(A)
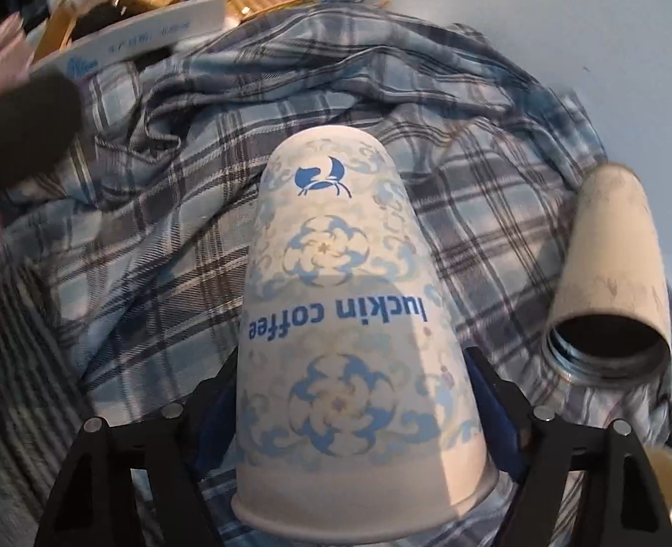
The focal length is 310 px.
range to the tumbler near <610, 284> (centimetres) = 10
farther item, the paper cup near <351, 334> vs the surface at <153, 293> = surface at <153, 293>
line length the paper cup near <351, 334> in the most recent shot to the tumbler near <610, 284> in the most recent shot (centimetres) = 13
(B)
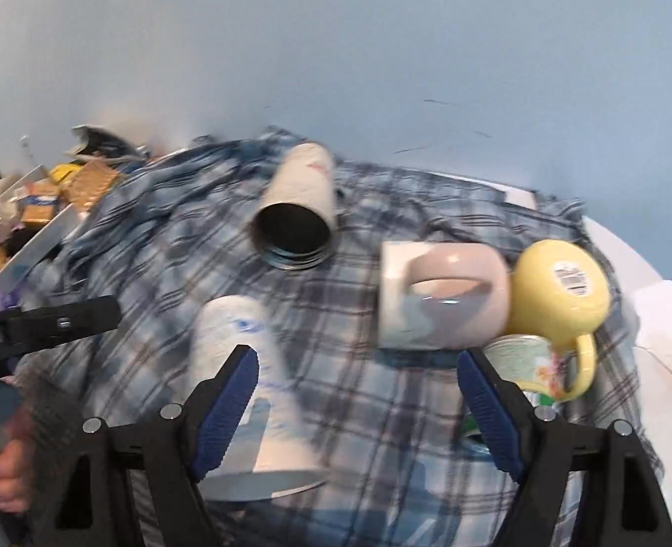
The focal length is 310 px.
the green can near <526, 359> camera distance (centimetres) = 16
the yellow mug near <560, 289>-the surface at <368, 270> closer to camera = yellow mug near <560, 289>
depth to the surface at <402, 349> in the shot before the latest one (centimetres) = 7
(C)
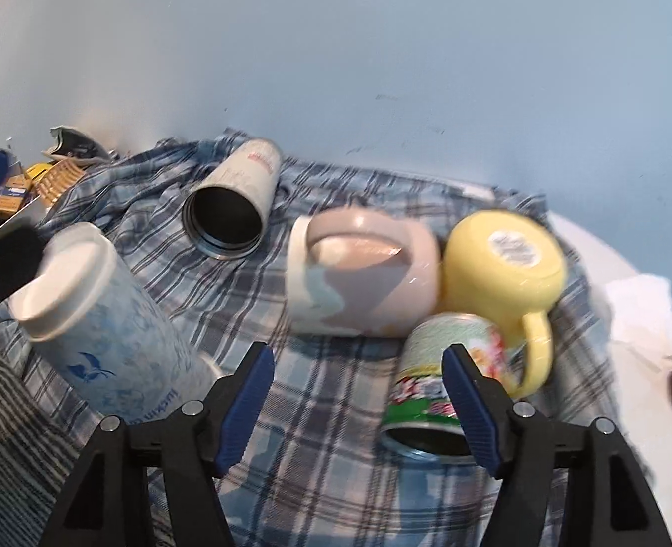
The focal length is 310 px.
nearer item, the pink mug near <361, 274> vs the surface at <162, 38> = pink mug near <361, 274>
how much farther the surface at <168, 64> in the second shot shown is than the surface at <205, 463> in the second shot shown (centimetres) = 31
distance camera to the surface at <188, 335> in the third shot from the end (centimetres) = 14
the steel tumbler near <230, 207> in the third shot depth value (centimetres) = 30
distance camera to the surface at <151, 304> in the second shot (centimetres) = 29
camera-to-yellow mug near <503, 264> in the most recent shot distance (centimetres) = 15
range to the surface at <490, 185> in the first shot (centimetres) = 19
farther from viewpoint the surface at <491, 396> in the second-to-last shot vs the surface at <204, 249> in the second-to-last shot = surface at <204, 249> in the second-to-last shot
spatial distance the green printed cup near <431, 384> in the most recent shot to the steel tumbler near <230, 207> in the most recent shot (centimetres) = 25
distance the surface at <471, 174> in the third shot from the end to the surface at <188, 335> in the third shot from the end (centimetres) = 20
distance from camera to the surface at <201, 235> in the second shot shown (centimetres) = 35
